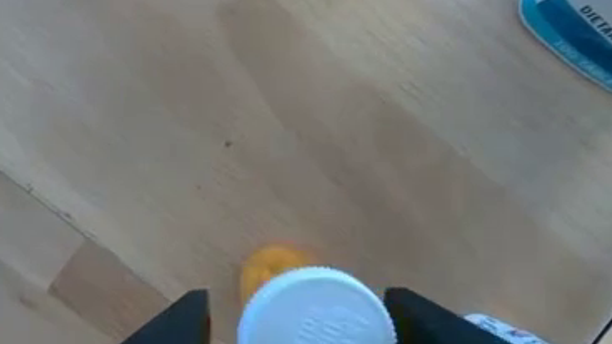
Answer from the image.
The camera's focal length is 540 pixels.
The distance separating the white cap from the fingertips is 2.3 centimeters.
